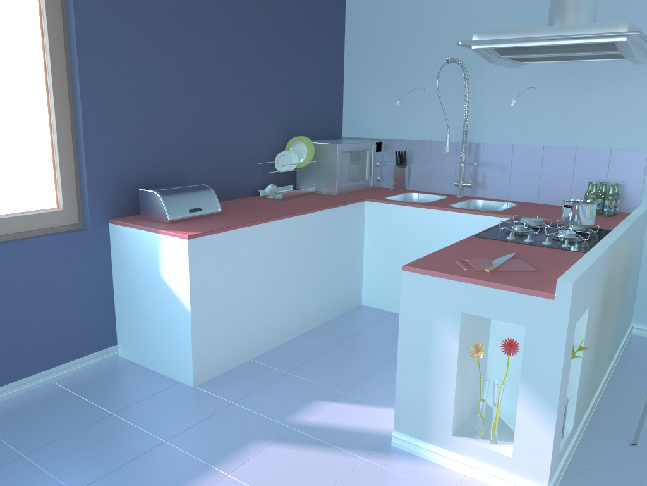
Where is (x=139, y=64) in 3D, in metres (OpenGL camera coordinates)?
(-0.95, 0.92, -2.89)

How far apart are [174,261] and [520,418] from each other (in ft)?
5.33

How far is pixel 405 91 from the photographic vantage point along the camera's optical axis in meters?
4.10

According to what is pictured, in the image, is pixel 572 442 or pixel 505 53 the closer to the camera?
pixel 572 442

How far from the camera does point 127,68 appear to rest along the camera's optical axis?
2840 mm

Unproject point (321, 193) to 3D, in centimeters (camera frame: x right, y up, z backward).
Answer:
(-2, 35, -395)

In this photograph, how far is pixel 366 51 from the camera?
424 cm

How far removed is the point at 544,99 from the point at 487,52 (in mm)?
1314

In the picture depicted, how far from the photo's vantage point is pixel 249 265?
9.54 feet

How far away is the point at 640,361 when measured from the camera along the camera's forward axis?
3.10 m

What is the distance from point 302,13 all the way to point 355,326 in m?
2.16

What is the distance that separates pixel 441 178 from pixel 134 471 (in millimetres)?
2830

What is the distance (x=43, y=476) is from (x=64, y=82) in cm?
172

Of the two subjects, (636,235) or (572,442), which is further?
(636,235)

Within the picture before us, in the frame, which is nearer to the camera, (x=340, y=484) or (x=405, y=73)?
(x=340, y=484)

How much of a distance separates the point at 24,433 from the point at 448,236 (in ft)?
8.04

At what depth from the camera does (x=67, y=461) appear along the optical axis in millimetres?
2124

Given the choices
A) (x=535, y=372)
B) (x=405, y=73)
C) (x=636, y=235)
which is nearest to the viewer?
(x=535, y=372)

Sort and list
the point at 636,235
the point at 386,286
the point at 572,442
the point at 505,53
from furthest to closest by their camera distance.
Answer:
the point at 386,286 → the point at 636,235 → the point at 505,53 → the point at 572,442

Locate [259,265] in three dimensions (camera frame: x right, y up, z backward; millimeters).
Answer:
(-340, -119, -2972)

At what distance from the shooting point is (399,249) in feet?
12.1

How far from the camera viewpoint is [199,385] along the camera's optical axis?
2.73 metres

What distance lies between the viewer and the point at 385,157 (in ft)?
14.1
